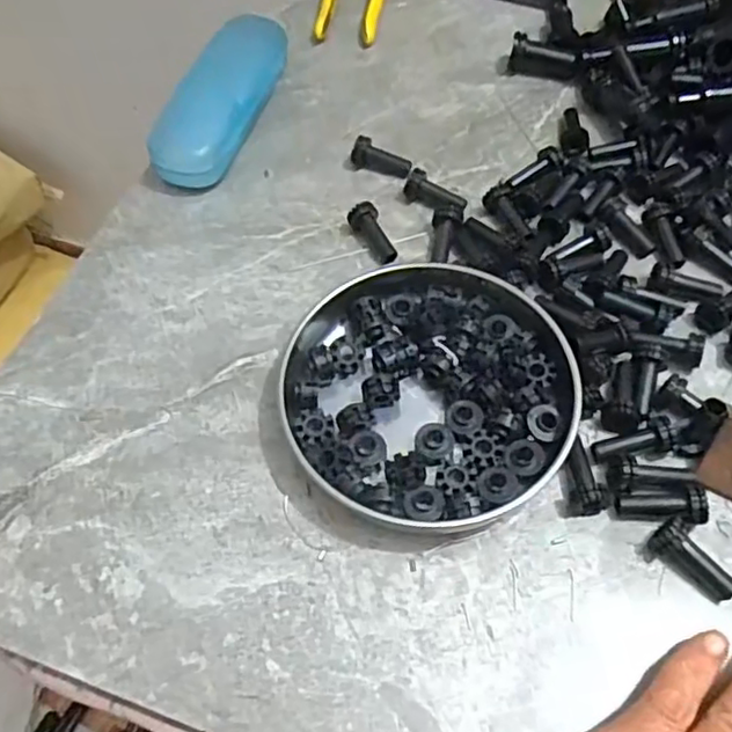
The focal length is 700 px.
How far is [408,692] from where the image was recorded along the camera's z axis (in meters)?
0.28

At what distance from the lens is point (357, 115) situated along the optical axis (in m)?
0.47

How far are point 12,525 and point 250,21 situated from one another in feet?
1.17

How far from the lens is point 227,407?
357mm

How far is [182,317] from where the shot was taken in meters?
0.39

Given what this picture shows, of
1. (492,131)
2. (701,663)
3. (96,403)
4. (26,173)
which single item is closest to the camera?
(701,663)

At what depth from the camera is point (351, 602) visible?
304 millimetres

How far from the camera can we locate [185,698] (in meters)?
0.29

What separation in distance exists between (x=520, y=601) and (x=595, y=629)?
0.03m

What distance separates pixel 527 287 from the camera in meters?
0.38

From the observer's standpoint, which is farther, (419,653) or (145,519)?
(145,519)

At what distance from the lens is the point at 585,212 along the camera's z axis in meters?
0.41

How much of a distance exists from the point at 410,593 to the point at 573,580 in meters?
0.07

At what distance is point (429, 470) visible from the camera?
32.3 centimetres

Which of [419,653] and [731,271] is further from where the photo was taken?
[731,271]

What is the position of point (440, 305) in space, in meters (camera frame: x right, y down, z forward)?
(0.039, -0.032, 0.363)

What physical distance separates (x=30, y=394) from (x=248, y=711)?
0.20m

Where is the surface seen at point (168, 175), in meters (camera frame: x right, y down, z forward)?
(-0.122, -0.118, 0.431)

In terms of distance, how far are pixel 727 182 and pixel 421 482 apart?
271 millimetres

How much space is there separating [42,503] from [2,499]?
19 mm

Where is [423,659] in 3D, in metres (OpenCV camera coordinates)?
(0.024, 0.122, 0.291)

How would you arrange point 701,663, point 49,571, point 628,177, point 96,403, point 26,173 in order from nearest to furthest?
point 701,663
point 49,571
point 96,403
point 628,177
point 26,173

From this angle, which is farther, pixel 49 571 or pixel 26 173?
pixel 26 173
